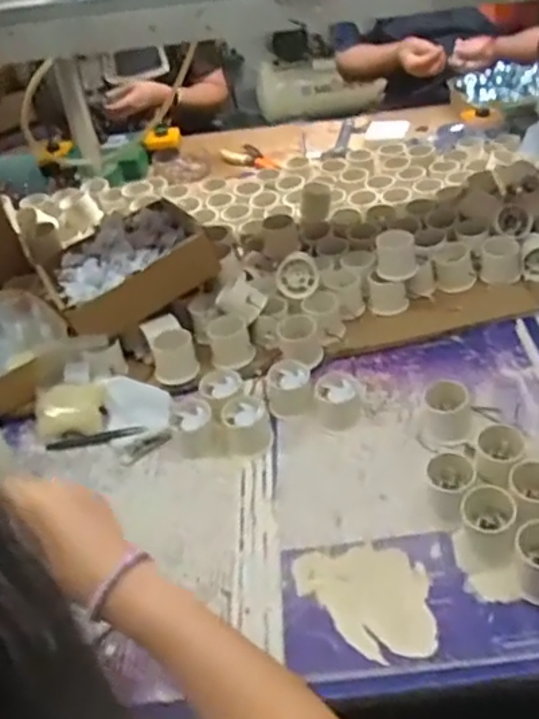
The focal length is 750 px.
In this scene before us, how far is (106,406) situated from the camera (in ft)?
3.237

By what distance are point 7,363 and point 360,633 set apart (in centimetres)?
56.4

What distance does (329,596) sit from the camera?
758 mm

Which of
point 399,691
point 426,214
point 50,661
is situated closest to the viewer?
point 50,661

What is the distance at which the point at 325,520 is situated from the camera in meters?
0.824

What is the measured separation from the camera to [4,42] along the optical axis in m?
0.756

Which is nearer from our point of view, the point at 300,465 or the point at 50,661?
the point at 50,661

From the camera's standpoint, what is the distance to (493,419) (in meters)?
0.883

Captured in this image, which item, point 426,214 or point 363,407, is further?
point 426,214

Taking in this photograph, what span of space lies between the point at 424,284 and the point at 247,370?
0.286m

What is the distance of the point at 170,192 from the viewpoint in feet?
4.286

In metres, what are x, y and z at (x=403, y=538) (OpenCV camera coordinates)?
(0.138, 0.176, 0.796)

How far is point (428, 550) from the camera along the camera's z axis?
0.778m

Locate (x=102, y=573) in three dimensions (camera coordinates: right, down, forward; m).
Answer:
(-0.127, 0.159, 0.623)

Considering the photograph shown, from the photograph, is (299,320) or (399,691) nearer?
(399,691)

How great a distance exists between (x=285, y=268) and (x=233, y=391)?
194 mm

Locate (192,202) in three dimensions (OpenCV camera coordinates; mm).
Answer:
(-134, -278, 1296)

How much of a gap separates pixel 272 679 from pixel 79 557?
169 mm

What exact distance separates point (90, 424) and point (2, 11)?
1.639 feet

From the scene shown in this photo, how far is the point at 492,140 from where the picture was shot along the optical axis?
1304mm

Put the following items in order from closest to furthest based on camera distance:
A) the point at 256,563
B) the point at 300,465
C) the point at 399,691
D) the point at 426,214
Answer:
the point at 399,691, the point at 256,563, the point at 300,465, the point at 426,214

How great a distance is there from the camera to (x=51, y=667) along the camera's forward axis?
1.267 feet

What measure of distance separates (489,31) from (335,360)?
1134mm
